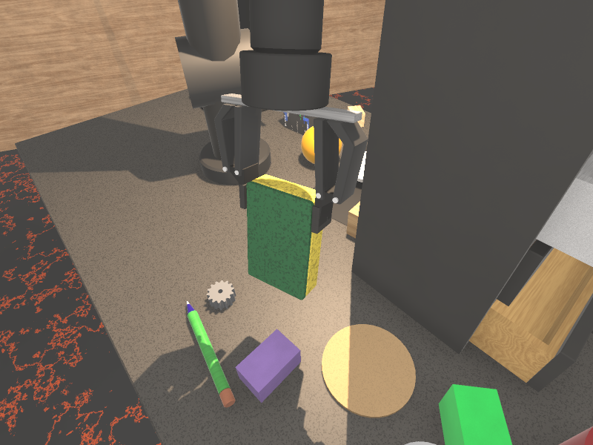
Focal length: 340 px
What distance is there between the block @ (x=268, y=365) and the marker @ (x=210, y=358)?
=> It's about 7.2 centimeters.
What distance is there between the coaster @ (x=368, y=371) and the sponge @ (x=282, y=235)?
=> It's about 19.1 centimeters.
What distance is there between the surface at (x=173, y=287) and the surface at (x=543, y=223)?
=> It's about 43.0 centimeters.
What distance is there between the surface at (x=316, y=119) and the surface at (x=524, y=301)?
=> It's about 36.6 centimeters.
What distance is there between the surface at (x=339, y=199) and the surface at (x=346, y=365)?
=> It's about 21.6 centimeters.
